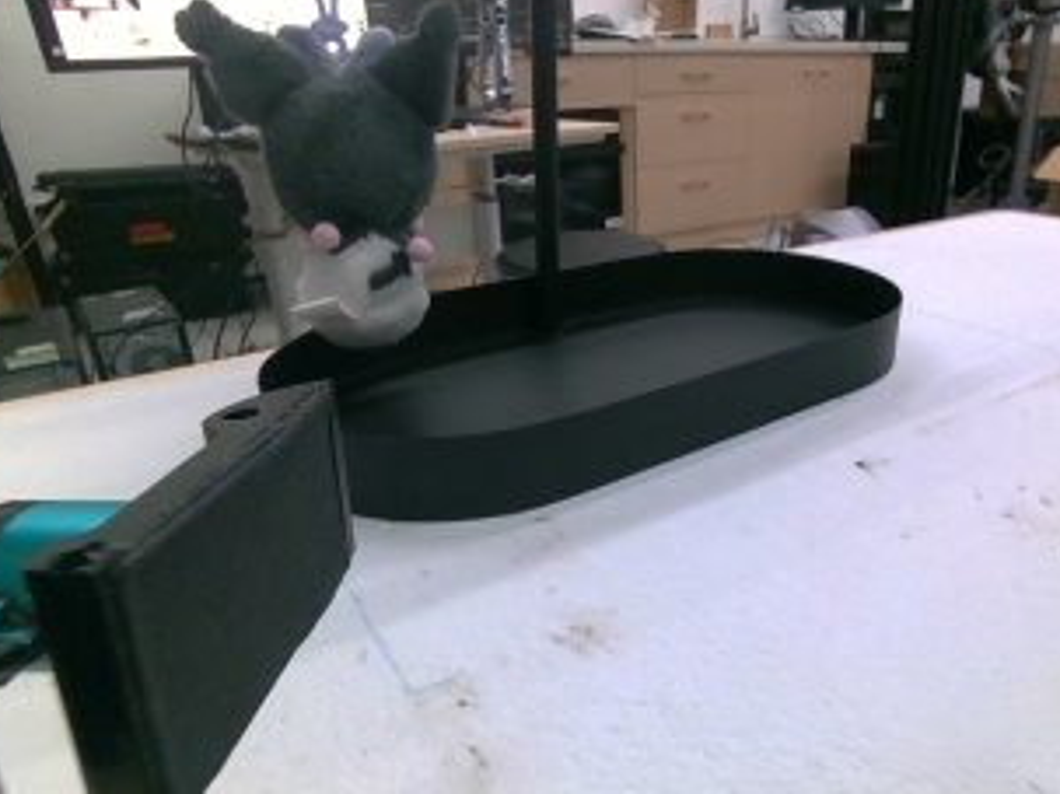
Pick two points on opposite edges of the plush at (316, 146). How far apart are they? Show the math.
Physical size ~ 11.3 cm
Edge pixels: (314, 326), (318, 36)
Size in pixels = sqrt((318 - 314)**2 + (326 - 36)**2) = 290 px
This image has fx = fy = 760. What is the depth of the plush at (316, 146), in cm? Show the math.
Depth = focal length * physical size / size in pixels = 760 * 11.3 / 290 = 29.6 cm
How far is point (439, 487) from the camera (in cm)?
23.6
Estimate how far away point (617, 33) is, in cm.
276.0
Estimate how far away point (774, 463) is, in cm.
27.2
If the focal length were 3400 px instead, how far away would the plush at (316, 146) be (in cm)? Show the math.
Depth = focal length * physical size / size in pixels = 3400 * 11.3 / 290 = 132.5 cm
